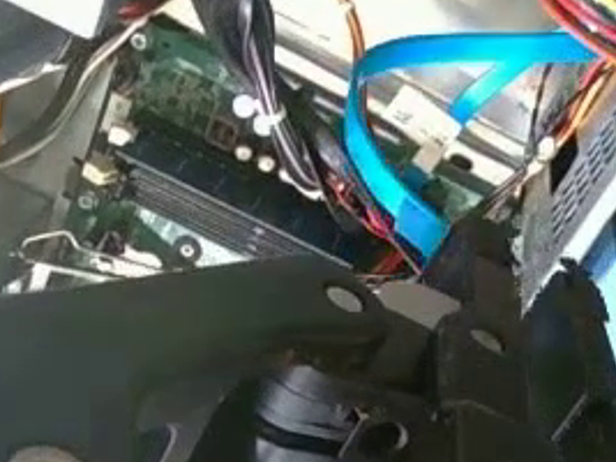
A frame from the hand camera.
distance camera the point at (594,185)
23cm
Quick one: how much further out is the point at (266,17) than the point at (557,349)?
14cm
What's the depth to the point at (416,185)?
31cm
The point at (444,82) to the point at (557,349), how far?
21cm
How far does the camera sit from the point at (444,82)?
33cm
